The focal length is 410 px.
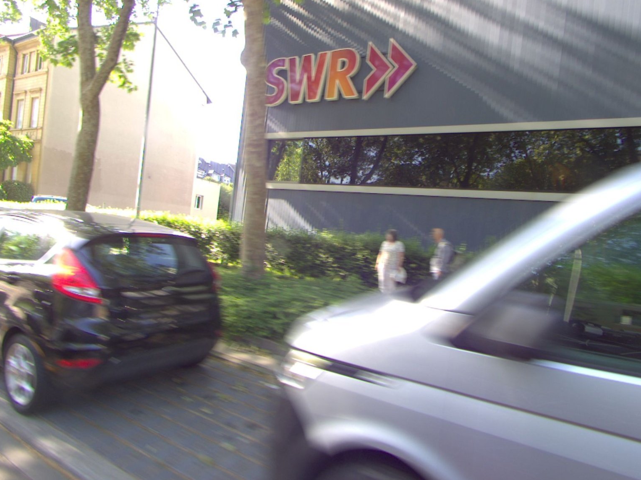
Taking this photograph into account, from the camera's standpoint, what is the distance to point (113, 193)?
3099 centimetres

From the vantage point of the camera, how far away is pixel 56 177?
2759cm

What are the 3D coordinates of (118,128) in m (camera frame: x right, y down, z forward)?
(-14.85, -7.84, 30.97)

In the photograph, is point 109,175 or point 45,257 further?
point 109,175

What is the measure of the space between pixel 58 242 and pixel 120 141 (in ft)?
104

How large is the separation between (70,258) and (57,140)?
29.5m

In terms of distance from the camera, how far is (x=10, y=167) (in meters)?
25.9

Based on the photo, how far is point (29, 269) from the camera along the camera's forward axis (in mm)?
3101

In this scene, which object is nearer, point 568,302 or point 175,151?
point 568,302

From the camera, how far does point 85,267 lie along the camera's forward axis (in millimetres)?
3021

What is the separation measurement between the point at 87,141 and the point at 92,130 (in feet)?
0.90

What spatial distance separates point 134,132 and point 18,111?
7.29m

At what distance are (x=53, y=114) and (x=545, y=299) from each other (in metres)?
32.4

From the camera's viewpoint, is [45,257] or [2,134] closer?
[45,257]

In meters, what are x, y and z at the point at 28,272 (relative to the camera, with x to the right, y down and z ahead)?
(-2.19, 0.24, 3.13)

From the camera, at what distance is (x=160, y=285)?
131 inches

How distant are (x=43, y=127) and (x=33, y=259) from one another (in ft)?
94.5

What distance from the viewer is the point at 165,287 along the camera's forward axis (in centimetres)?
336

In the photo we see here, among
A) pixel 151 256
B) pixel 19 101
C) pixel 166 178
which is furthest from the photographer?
pixel 166 178

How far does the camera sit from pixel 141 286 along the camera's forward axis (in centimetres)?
310

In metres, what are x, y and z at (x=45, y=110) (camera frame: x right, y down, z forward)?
(-17.52, -7.90, 26.96)

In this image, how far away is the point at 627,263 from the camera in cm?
123

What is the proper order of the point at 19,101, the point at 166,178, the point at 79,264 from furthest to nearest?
the point at 166,178
the point at 19,101
the point at 79,264
